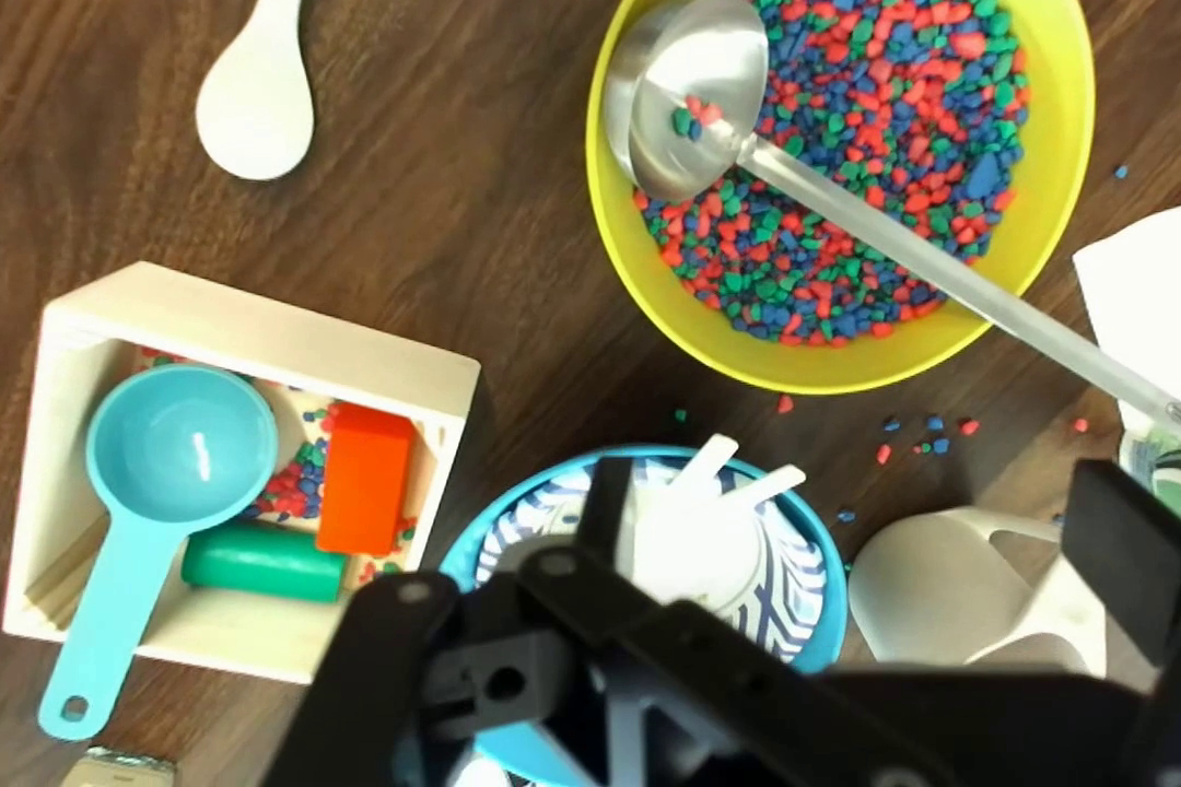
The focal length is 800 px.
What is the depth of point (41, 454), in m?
0.270
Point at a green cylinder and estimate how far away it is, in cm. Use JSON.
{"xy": [246, 555], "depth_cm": 33.1}
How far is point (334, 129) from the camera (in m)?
0.300
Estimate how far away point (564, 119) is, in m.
0.311
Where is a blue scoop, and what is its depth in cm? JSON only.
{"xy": [183, 430], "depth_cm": 30.8}
